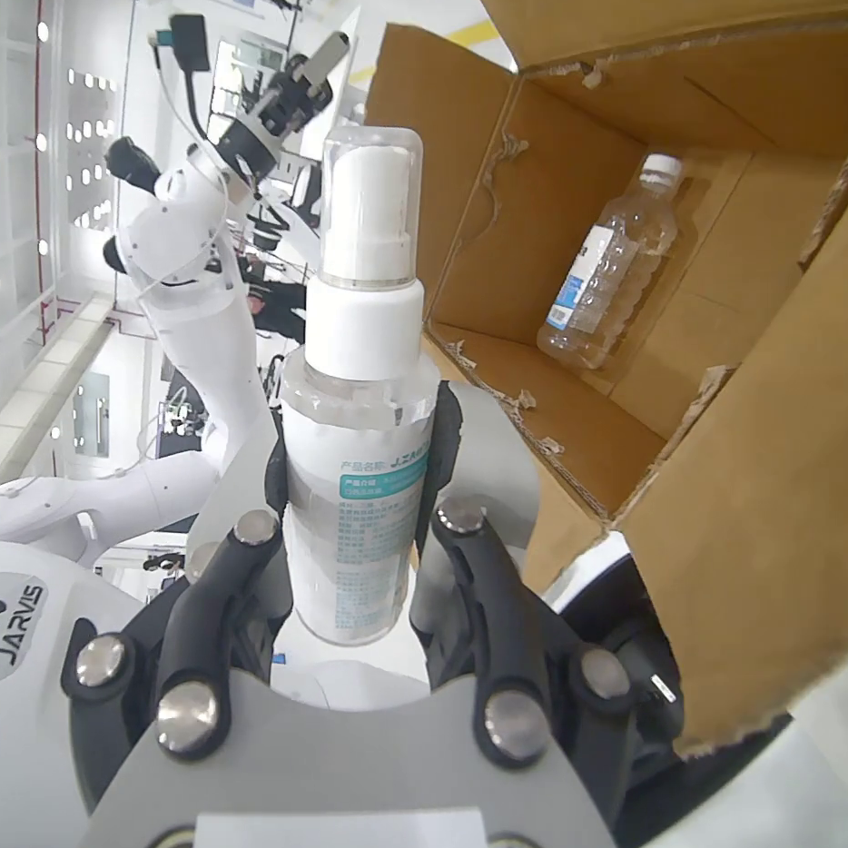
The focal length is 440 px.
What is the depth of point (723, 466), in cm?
14.6
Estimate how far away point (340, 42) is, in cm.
35.9
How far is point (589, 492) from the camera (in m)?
0.24
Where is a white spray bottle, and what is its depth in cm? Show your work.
Pixel: (360, 389)
Edges: (283, 373), (436, 396)
Size in pixels = √((436 − 283)² + (396 − 373)²) = 155 px
Actual size ≈ 3.6 cm
Depth = focal length × actual size / size in pixels = 440 × 3.6 / 155 = 10.2 cm
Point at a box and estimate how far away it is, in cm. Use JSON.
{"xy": [767, 433], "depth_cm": 13.2}
